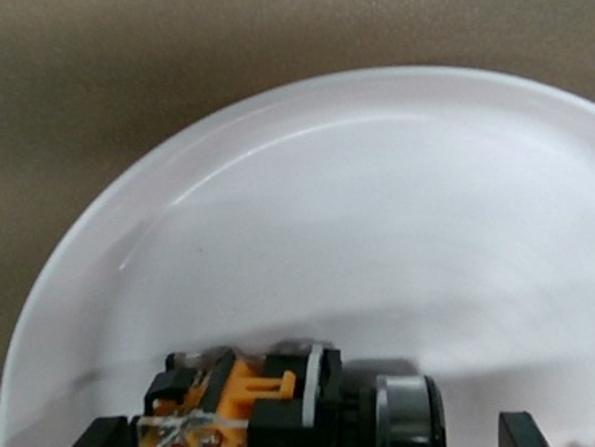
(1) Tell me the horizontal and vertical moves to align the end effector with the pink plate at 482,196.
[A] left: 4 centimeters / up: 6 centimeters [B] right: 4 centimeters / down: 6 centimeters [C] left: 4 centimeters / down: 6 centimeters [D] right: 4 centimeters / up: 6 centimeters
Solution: D
